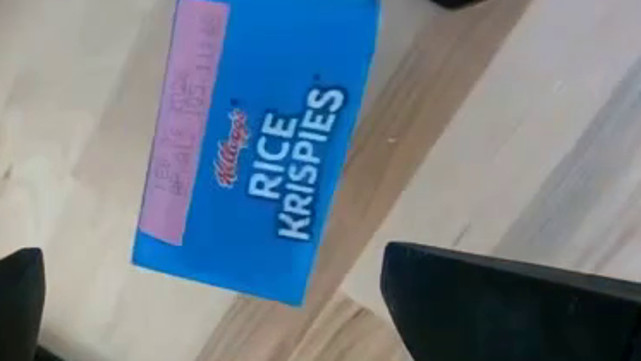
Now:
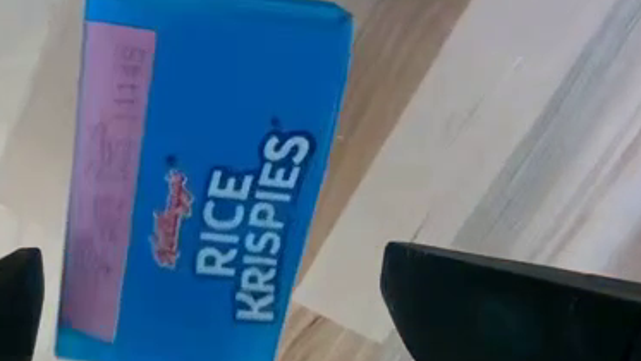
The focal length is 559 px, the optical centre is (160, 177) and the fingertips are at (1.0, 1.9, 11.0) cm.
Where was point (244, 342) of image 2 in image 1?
[283, 257]
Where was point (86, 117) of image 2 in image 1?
[173, 70]
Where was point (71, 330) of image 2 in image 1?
[148, 237]
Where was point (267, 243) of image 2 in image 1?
[306, 174]
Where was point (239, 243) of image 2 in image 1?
[284, 172]
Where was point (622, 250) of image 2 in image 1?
out of view
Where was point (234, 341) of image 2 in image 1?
[274, 254]
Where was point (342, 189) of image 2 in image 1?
[389, 193]
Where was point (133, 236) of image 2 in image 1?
[201, 159]
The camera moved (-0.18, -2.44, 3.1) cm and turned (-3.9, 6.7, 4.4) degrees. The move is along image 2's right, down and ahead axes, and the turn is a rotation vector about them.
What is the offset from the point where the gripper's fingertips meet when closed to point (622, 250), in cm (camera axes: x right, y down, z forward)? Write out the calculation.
Match in image 1: out of view, so can't triangulate
Depth ~ 22.6 cm
Right of the camera ~ 19.0 cm
Down from the camera ~ 3.0 cm
From the fingertips = (right, down, depth) - fingertips = (19.0, 3.0, 22.6) - (1.0, 1.9, 11.0) = (18.0, 1.1, 11.6) cm
Between the fingers? no
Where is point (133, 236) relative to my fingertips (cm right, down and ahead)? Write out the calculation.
Match in image 1: (201, 159)
Lens distortion: small
With the camera's turn undone = (201, 159) rotated by (3.9, -6.7, -4.4) degrees = (133, 120)
Shift in y = 120 - 236 = -116 px
Pixels from centre = 120 - 177 = -57 px
Depth = (focal length * move down - pixels from centre * move ahead) / shift = (559 * (-2.44) - (-57) * 3.1) / (-116) = (-1363.96 - (-176.7)) / (-116) = -1187.26 / (-116) = 10.2 cm
Right of the camera = (x - centre x) * depth / focal length = (133 - 160) * 10.2 / 559 = -0.5 cm
Down from the camera = (y - centre y) * depth / focal length = (236 - 177) * 10.2 / 559 = 1.1 cm
From the fingertips = (right, down, depth) - fingertips = (-0.5, 1.1, 10.2) - (1.0, 1.9, 11.0) = (-1.5, -0.8, -0.8) cm
Between the fingers? maybe
